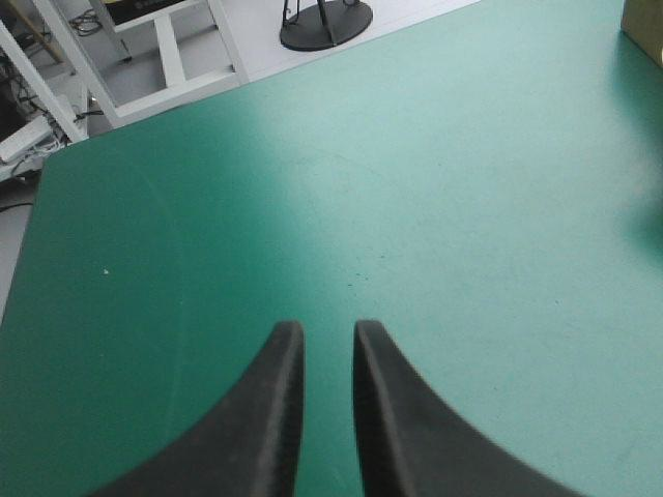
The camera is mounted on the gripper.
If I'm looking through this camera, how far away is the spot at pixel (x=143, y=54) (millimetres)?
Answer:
2697 millimeters
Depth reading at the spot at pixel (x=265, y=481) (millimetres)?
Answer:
60 millimeters
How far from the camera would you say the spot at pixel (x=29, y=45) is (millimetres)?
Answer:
2864 millimeters
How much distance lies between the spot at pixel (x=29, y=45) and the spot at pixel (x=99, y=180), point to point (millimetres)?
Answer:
2735 millimeters
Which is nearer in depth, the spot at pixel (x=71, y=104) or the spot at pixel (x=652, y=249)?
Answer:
The spot at pixel (x=652, y=249)
